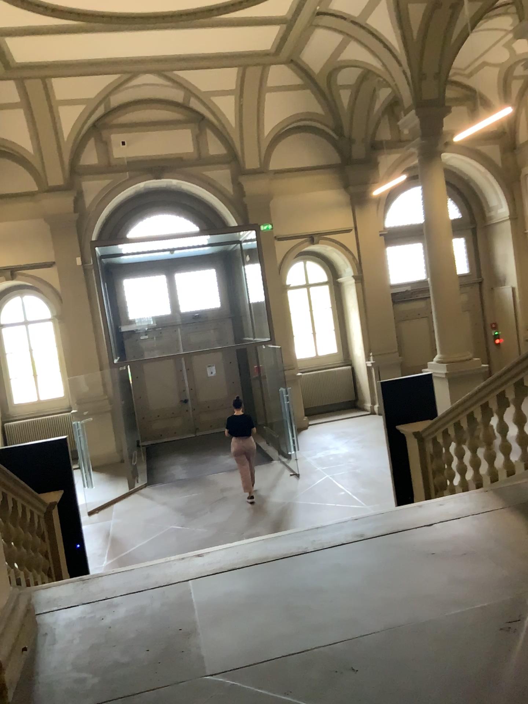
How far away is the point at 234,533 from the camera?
4.73 metres

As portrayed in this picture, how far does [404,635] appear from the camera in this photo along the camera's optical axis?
2.63 m

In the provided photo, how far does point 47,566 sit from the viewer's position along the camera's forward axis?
4.27 metres

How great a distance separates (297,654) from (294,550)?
113 centimetres

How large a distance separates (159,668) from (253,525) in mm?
2155

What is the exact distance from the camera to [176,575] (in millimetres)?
3594

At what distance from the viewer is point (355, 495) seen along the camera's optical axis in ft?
16.3

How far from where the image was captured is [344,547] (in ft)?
12.1

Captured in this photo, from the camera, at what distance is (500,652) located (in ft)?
7.96

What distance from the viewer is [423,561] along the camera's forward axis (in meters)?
3.33

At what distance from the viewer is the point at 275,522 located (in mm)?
4738

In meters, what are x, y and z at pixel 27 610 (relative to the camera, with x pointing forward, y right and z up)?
(3.05, -1.24, -1.36)

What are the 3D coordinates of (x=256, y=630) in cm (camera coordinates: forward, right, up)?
(284, -5, -136)

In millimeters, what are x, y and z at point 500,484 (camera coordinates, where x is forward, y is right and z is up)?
(4301, 1727, -983)
